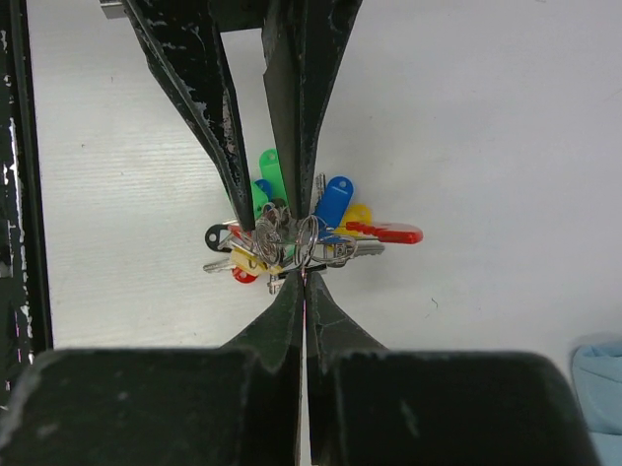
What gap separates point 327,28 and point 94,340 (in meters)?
0.289

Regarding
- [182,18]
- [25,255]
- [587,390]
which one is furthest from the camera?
[587,390]

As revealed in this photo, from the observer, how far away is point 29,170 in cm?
29.1

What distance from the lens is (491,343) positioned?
12.98 inches

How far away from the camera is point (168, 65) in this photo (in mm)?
97

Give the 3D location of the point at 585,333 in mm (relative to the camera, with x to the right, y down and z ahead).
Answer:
(246, 90, 341)

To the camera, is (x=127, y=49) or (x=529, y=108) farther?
(x=529, y=108)

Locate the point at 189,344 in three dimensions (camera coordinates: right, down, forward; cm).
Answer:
(-9.5, 8.7, 30.0)

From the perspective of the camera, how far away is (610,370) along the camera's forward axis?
0.301 metres

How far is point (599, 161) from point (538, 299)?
14.3 cm

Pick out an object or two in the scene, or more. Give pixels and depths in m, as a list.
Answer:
- keys (335, 202): 0.298 m

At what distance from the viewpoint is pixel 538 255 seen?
0.339 metres

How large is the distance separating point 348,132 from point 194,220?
0.478 ft

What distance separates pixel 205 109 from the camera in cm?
11.0

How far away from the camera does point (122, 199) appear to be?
30.0cm

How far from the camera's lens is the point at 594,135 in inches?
13.90

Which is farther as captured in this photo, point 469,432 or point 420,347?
point 420,347

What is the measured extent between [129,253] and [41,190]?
82mm
